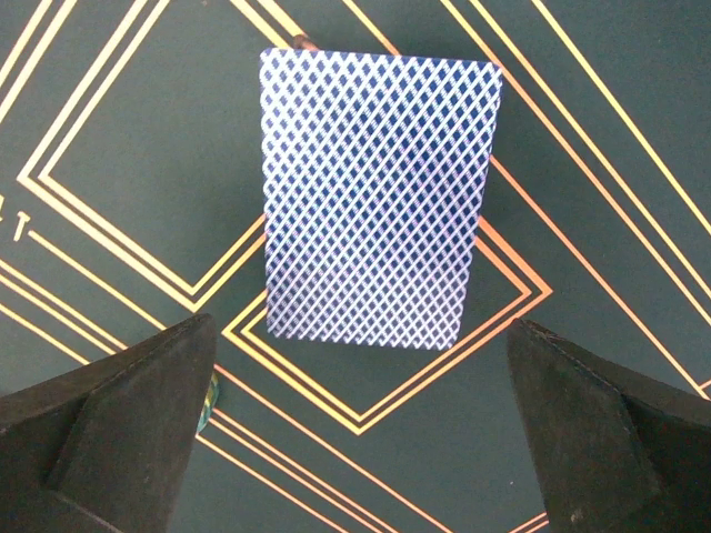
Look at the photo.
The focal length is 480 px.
distance from camera to the spot at (341, 247): 5.8 inches
lens-to-spot at (571, 277) distance: 7.1 inches
viewer distance to the spot at (273, 343): 7.9 inches
greater camera distance (the spot at (696, 235), the spot at (268, 138)): The spot at (696, 235)
the spot at (476, 29) depth value: 5.7 inches
the spot at (98, 380) z distance from camera: 3.6 inches
